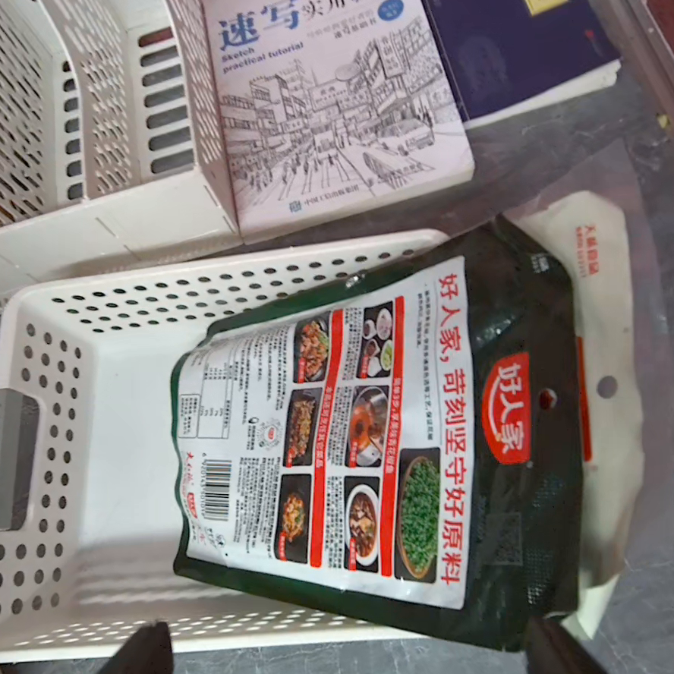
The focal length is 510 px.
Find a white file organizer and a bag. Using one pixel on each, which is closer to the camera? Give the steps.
White file organizer: at (58, 7), depth ≈ 36.9 cm
Bag: at (377, 438), depth ≈ 28.1 cm
Comparison: 28.1 < 36.9
Closer: bag
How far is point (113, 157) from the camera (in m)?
0.41
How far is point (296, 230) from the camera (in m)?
0.41
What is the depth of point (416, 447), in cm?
27.0
